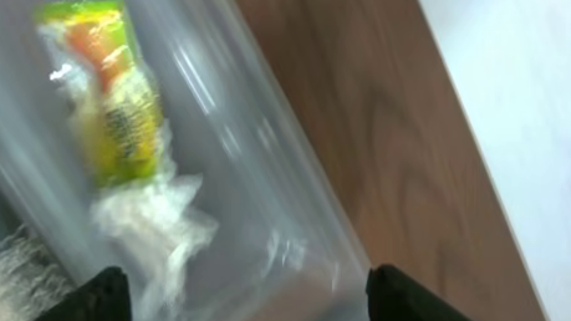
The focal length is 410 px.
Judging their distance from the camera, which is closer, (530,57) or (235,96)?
(235,96)

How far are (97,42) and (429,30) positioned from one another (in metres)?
0.32

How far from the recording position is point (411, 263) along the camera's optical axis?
0.43 metres

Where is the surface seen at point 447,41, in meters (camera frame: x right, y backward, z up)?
(0.161, -0.417, 0.120)

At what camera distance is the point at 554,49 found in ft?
1.14

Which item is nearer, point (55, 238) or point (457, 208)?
point (55, 238)

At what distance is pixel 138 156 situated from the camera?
25.6 cm

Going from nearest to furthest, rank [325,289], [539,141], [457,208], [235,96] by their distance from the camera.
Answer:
[235,96] → [325,289] → [539,141] → [457,208]

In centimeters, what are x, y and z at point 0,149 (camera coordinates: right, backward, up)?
(-18.6, -24.5, 0.7)

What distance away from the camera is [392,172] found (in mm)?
412

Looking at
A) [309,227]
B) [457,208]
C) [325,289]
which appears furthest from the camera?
[457,208]

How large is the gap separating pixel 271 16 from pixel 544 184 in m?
0.32

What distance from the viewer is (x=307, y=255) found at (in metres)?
0.36

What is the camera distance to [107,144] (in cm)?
24.8

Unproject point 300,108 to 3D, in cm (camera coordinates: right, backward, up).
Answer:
(1.2, -35.8, 4.6)

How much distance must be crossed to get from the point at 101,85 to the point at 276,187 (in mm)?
162

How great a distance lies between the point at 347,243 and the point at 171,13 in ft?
0.81

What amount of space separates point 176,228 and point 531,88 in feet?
1.09

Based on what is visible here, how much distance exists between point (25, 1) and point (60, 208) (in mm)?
140

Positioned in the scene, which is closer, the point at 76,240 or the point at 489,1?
the point at 76,240

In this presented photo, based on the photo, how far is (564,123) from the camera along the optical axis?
378 millimetres

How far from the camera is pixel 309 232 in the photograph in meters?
0.35

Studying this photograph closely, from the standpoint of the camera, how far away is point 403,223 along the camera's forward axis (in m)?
0.42
